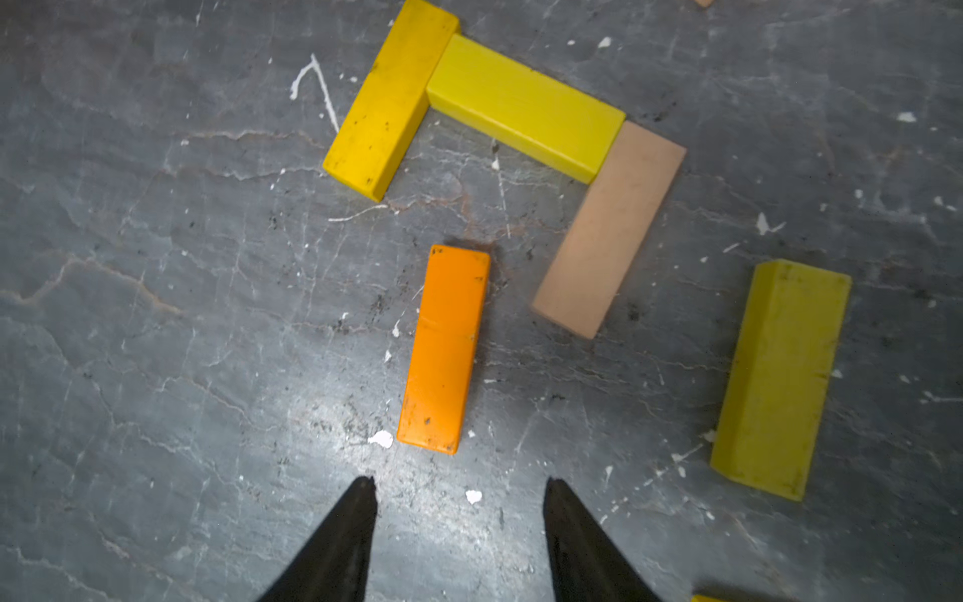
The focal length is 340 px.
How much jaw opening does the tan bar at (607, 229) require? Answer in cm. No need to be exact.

3 centimeters

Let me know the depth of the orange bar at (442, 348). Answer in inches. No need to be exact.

6 inches

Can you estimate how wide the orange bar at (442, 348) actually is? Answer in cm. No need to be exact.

3 centimeters

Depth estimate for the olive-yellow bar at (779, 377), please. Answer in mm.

140 millimeters

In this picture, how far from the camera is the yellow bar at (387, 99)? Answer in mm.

162 millimeters

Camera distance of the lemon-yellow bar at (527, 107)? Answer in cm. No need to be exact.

16 centimeters

